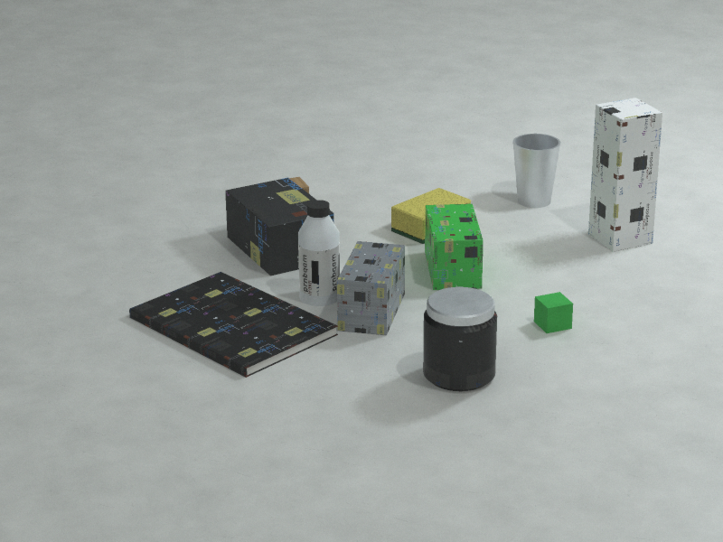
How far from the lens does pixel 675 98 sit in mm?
2996

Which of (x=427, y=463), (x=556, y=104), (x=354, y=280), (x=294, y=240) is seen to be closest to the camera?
(x=427, y=463)

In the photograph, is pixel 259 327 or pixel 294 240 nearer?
pixel 259 327

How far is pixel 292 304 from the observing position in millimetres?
2242

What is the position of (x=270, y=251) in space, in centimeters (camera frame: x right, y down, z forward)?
(-12.6, -2.7, 233.6)

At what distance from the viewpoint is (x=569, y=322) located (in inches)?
86.55

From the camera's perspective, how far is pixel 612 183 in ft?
7.821

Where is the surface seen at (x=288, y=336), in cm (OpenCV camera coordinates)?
(-9.3, 8.4, 216.1)

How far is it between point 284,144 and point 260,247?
1.581ft

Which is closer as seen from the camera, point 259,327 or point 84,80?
point 259,327

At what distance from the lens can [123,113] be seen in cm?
294.7

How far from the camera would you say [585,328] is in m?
2.205

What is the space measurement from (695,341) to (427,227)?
0.414 m

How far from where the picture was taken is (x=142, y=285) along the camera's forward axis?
233.0 cm

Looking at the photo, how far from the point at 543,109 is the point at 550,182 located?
0.429 meters

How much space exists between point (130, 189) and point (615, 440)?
1.001 m

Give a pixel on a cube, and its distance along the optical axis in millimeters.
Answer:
(553,313), 2182 millimeters

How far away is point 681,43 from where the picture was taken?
3280 millimetres

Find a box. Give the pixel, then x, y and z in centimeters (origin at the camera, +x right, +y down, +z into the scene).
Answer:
(268, 222), at (-12.8, -6.7, 233.2)
